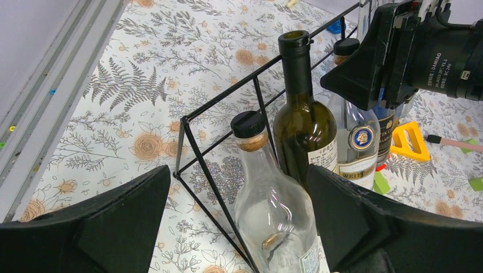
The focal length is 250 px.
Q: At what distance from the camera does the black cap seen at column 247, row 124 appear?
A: Approx. 19.8 cm
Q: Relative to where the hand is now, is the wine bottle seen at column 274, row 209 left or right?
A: Right
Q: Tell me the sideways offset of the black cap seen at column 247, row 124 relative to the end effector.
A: 0.6 cm right
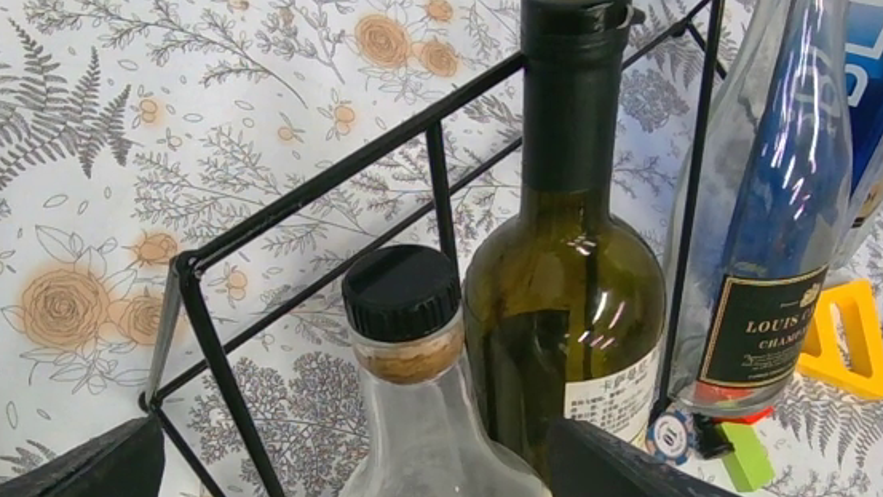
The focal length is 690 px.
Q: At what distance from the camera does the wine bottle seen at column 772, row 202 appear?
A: Approx. 33.0 cm
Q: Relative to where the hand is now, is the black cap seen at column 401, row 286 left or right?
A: Right
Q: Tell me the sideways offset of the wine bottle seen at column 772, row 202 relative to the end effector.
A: 20.0 cm right
